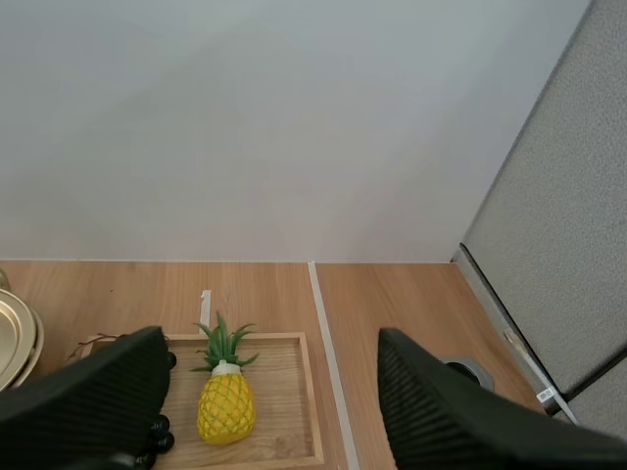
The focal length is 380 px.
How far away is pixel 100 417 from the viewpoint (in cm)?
8.0

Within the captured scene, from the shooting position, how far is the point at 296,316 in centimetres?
54.2

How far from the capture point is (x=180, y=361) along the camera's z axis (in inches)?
17.89

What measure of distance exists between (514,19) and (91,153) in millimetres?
506

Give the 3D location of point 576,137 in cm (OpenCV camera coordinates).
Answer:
(30.8, -12.0, 44.4)

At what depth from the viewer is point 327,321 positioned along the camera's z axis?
0.54m

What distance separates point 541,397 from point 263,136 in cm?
49.5

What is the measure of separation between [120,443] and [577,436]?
0.09m

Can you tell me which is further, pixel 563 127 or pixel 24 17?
pixel 563 127

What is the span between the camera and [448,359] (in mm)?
525

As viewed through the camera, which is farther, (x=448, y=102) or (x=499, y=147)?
(x=499, y=147)

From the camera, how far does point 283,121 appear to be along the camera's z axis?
0.46 m

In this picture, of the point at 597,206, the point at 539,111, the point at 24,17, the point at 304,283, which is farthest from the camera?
the point at 304,283

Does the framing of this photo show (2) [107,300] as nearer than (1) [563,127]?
No

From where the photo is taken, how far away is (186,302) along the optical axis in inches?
20.98

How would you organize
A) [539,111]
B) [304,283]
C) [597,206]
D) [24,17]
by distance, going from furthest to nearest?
[304,283]
[539,111]
[597,206]
[24,17]

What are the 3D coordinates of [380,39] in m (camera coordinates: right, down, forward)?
(0.070, -0.216, 0.408)

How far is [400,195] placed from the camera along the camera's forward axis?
0.57 meters

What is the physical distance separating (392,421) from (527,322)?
0.52 meters

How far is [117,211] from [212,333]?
0.23m

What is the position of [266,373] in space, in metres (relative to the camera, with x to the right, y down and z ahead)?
(-0.059, 0.164, 0.461)

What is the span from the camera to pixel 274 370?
0.46 m

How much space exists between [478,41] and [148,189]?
438 millimetres
